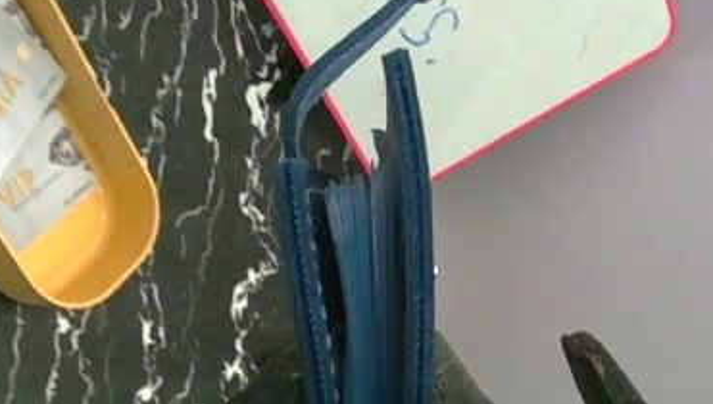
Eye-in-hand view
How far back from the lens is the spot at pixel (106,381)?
Around 20.4 inches.
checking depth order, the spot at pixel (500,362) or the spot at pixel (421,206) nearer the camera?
Looks like the spot at pixel (421,206).
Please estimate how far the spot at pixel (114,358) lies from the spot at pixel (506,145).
It's about 17.8 inches.
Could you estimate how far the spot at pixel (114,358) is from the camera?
20.6 inches, roughly.
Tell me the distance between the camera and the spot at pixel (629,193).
Depth: 29.5 inches.
